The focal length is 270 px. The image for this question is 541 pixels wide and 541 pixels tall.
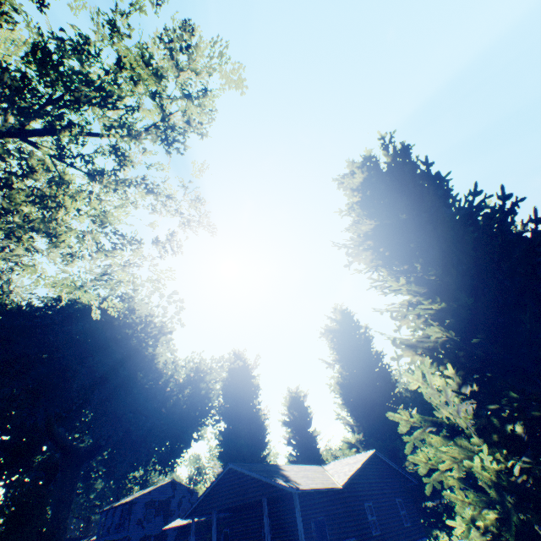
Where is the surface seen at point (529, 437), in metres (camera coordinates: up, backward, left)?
(-3.25, -5.26, -5.04)

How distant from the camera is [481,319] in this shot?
661cm

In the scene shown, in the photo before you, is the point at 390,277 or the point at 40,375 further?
the point at 40,375

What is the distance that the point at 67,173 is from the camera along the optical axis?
9.62 meters

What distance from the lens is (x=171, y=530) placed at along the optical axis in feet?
122

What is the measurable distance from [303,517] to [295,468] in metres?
2.83

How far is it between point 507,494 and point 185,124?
10178 millimetres

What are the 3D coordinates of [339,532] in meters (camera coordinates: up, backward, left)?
(-16.65, -17.22, -4.39)

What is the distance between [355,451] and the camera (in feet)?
91.7

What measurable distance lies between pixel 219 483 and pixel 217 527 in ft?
28.5

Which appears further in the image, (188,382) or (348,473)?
(188,382)

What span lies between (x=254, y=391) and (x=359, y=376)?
12620mm

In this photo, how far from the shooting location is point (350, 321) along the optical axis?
37719mm

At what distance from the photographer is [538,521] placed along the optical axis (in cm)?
428

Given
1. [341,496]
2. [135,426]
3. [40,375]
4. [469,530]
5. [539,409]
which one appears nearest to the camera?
[539,409]

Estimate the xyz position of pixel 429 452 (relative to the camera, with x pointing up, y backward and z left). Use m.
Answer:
(-4.88, -7.25, -4.27)

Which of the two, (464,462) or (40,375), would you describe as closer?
(464,462)

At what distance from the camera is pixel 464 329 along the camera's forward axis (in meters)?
7.19

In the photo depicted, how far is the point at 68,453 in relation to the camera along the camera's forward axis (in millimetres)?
27812

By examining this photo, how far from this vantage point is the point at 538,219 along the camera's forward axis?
25.1ft

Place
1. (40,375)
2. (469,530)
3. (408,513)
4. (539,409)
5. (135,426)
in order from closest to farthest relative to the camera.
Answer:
(539,409), (469,530), (408,513), (40,375), (135,426)

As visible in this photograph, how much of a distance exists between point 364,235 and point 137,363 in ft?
81.0

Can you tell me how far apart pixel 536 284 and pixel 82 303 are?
34725 mm
